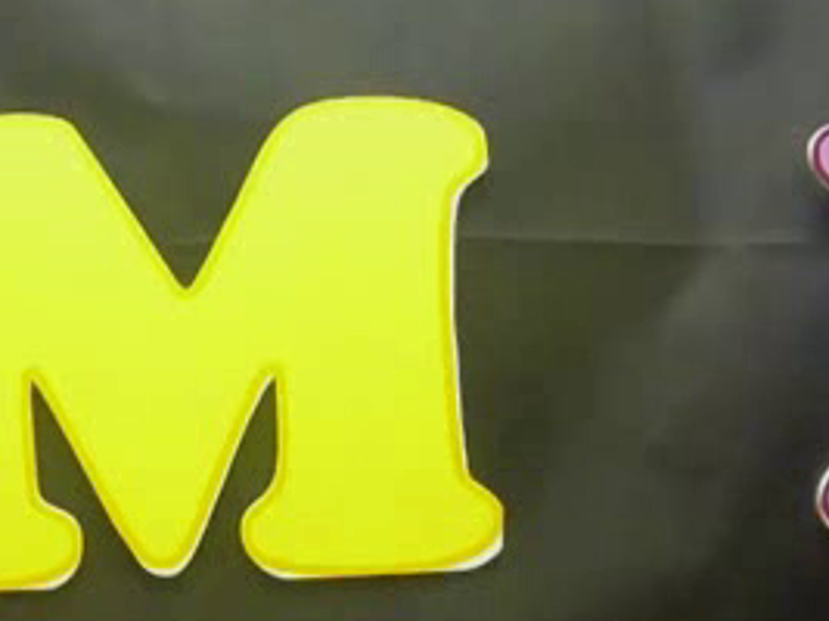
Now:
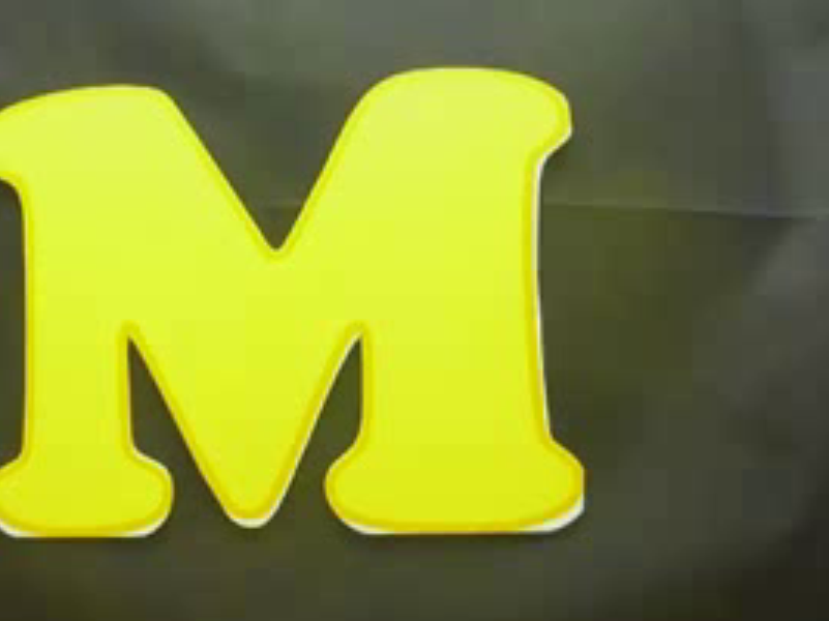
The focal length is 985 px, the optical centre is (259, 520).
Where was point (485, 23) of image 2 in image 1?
[399, 47]
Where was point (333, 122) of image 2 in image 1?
[245, 152]
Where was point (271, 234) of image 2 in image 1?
[181, 270]
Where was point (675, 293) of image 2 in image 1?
[588, 326]
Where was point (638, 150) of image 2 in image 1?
[553, 179]
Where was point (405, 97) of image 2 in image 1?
[319, 126]
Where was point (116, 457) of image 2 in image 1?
[22, 507]
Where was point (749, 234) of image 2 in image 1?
[662, 265]
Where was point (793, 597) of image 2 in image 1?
out of view
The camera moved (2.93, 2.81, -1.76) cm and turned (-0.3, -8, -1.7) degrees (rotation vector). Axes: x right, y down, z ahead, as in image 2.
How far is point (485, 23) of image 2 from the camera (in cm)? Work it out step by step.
Match in image 1: (399, 47)
Lens distortion: too large to triangulate
Depth ~ 57.3 cm
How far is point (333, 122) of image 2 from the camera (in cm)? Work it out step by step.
Match in image 1: (245, 152)
Lens distortion: too large to triangulate
Depth ~ 58.8 cm
